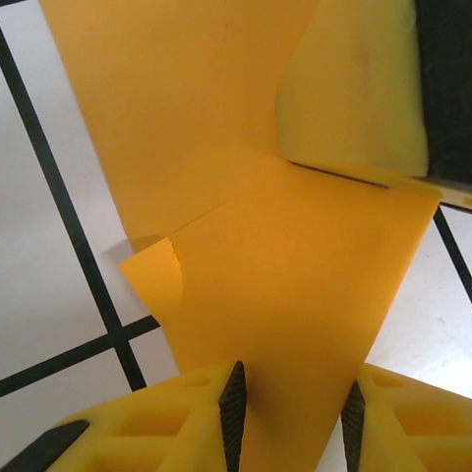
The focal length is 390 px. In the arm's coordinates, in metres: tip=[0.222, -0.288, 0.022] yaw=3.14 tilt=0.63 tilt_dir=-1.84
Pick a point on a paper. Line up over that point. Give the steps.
Paper: pixel (270, 276)
Going straight down, the gripper lands at: (288, 375)
Gap right in the picture: about -0.005 m
Gap up in the picture: about 0.025 m
Picture right, in the arm's axes = (cos(yaw), sin(yaw)) = (cos(3.14), sin(3.14)) = (-1.000, 0.002)
Picture up, in the arm's axes = (-sin(yaw), cos(yaw)) = (-0.002, -1.000)
Move = gap right * picture right + gap up * picture up = -0.005 * (-1.000, 0.002) + 0.025 * (-0.002, -1.000) = (0.005, -0.025) m
Target = tip + move = (0.222, -0.288) + (0.005, -0.025) = (0.227, -0.313) m
Distance to move = sqrt(0.005^2 + (-0.025)^2) = 0.025 m
Lined up already (within 0.02 m)? 0.025 >= 0.02, so no
